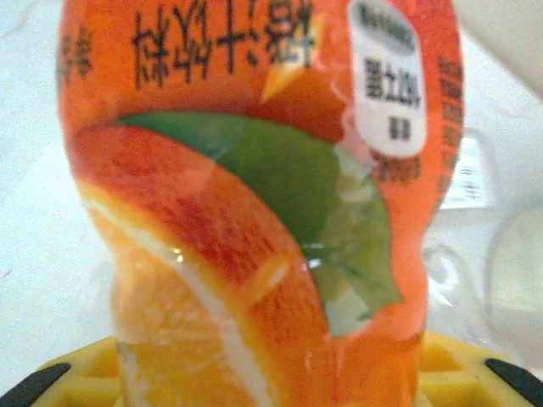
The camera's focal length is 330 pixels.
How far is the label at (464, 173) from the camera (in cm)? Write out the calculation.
Physical size ≈ 6.0 cm
Edges: (463, 138), (465, 208)
Size in pixels = √((465 − 463)² + (208 − 138)²) = 70 px
Distance = focal length × physical size / size in pixels = 330 × 6.0 / 70 = 28.3 cm
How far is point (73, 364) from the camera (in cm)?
6.3
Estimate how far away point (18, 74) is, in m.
0.206
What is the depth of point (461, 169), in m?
0.276
